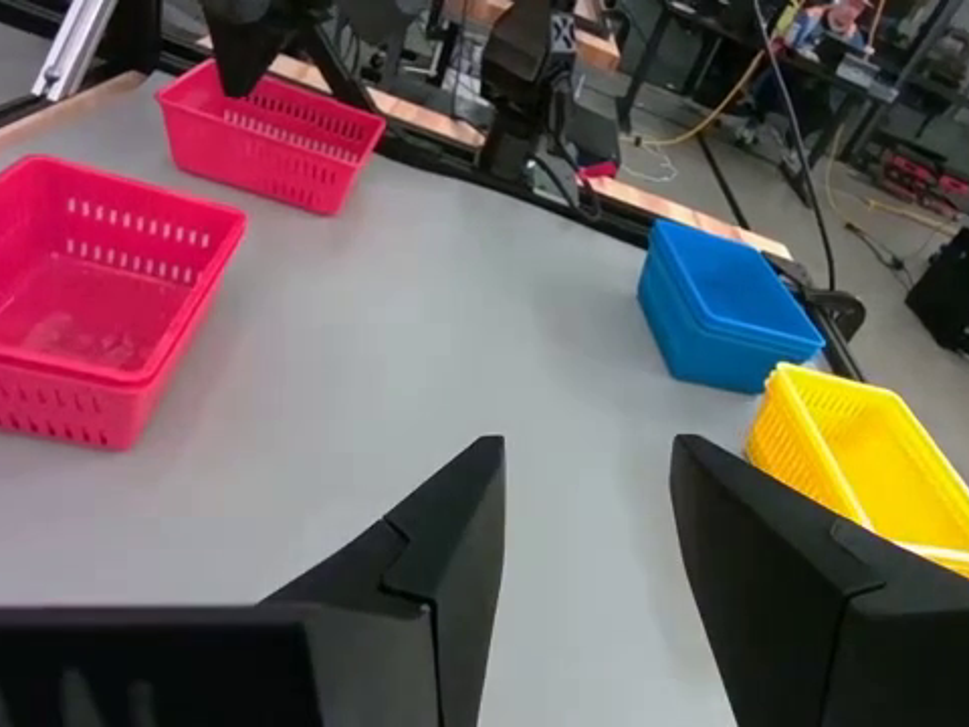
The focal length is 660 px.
### would sliding the gripper to the right take it further from the yellow basket at x=858, y=461?
No

### Going by the image alone, is the red basket at x=59, y=273 on the right or the left of the yellow basket at x=858, y=461?
Left

### For moving the red basket at x=59, y=273 to the yellow basket at x=858, y=461, state the direction in the image: up or down.
Down

